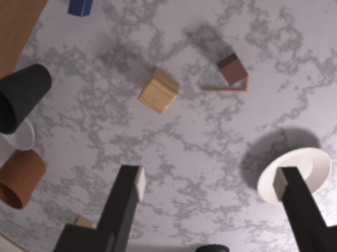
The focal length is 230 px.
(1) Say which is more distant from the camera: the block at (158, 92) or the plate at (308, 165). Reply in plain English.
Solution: Between the block at (158, 92) and the plate at (308, 165), the one lying at greater depth is the plate.
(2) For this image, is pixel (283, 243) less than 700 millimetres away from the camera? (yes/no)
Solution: yes
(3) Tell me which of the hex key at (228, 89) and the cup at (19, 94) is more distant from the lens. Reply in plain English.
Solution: Out of the hex key at (228, 89) and the cup at (19, 94), the one further from the camera is the hex key.
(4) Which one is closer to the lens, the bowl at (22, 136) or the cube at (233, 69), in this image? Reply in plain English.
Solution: Between the bowl at (22, 136) and the cube at (233, 69), the one that comes first in depth is the cube.
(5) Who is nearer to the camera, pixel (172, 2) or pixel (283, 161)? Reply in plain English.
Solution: Of pixel (172, 2) and pixel (283, 161), nearest the camera position is pixel (172, 2).
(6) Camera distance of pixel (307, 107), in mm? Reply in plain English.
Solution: The camera is separated from pixel (307, 107) by 295 millimetres.
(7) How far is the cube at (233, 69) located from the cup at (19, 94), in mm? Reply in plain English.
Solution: Going straight from the cube at (233, 69) to the cup at (19, 94) covers 258 millimetres.
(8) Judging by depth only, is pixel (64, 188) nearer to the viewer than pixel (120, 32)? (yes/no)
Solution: no
